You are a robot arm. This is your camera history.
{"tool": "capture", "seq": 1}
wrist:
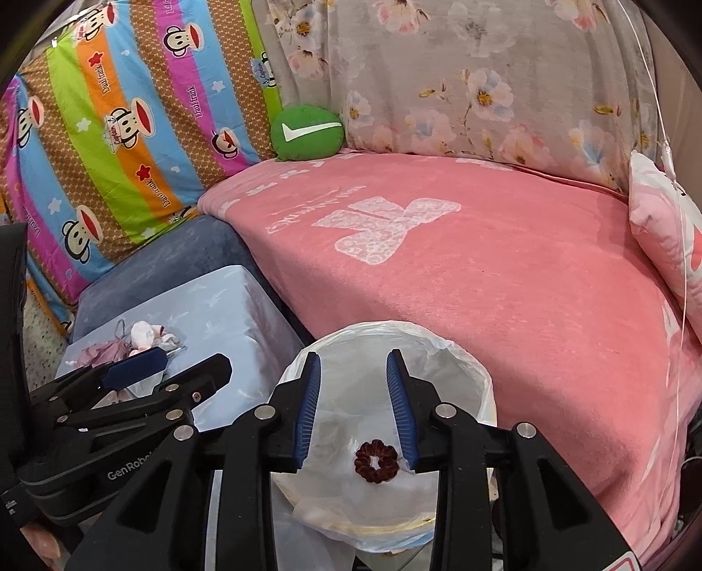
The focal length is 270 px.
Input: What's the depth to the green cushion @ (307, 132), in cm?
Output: 107.3 cm.
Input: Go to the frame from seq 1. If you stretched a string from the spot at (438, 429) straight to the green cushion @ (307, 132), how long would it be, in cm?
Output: 129.3 cm.
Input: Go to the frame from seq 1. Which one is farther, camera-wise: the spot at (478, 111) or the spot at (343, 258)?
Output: The spot at (478, 111).
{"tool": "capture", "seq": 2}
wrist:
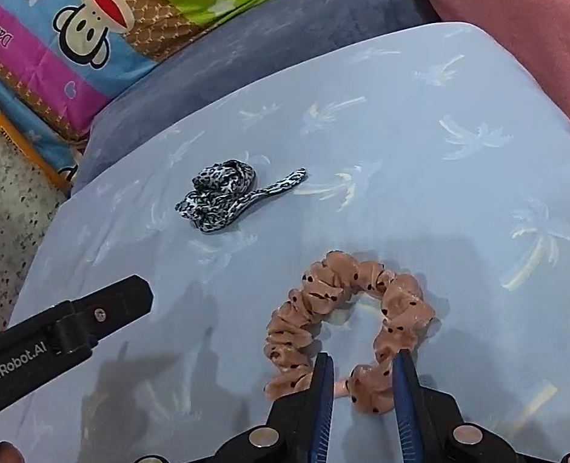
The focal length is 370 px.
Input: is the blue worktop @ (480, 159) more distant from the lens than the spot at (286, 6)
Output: No.
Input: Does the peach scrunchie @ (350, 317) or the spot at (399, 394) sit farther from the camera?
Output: The peach scrunchie @ (350, 317).
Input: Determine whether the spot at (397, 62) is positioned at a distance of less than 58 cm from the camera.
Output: Yes.
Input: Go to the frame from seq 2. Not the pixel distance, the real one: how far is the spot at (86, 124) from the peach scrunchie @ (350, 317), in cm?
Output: 96.1 cm.
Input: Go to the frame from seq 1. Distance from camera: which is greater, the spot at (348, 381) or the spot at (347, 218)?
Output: The spot at (347, 218).
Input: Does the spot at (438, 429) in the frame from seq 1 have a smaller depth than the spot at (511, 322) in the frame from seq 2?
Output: Yes.
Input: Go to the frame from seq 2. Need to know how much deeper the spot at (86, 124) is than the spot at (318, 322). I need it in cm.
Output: 70.0 cm.
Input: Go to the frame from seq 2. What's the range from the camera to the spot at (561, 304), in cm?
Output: 11.7 cm.
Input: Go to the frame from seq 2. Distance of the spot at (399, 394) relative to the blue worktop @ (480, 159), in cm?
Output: 14.6 cm.
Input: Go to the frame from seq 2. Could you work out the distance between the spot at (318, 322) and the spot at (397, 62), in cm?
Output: 24.2 cm.
